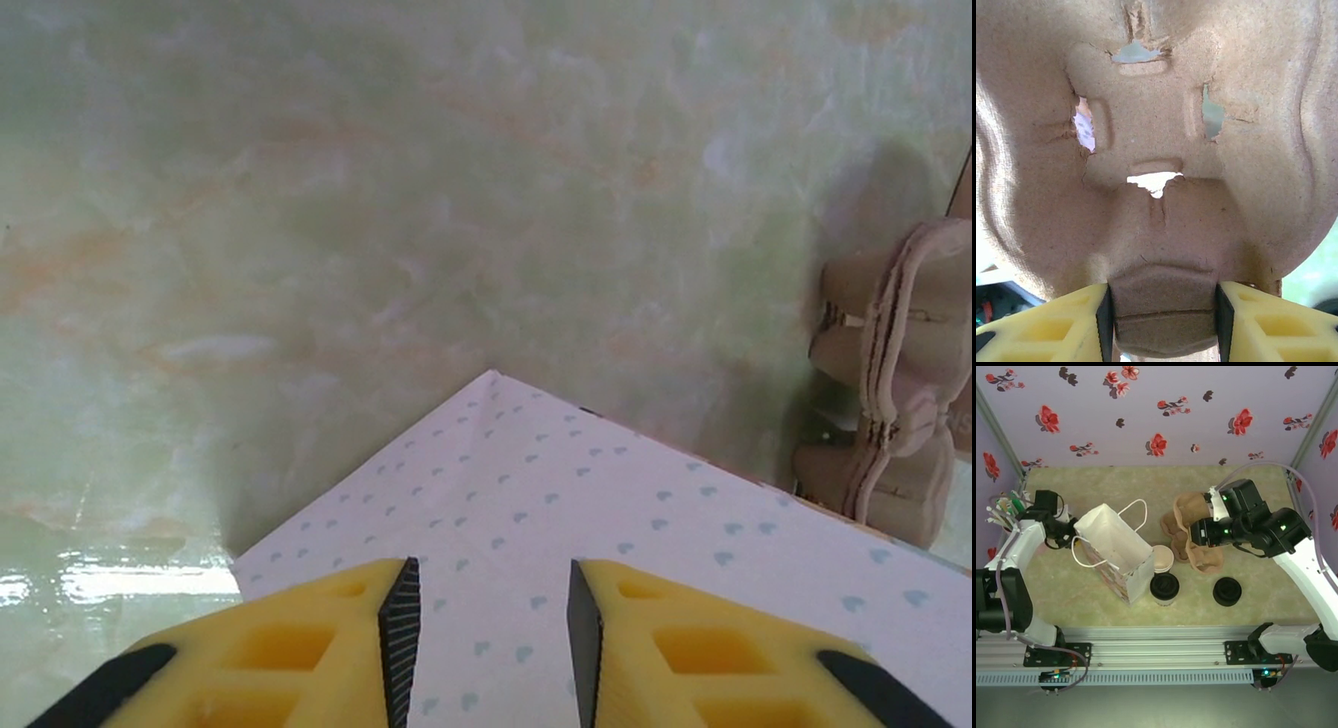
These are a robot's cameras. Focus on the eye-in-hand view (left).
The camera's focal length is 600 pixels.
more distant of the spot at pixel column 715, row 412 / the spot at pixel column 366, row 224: The spot at pixel column 715, row 412
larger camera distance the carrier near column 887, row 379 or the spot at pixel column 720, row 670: The carrier near column 887, row 379
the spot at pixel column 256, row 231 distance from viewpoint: 173 millimeters
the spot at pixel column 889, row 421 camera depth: 301 millimeters
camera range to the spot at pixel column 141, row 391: 167 millimeters
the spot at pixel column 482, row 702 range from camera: 130 millimeters
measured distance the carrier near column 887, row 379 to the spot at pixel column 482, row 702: 260 millimeters
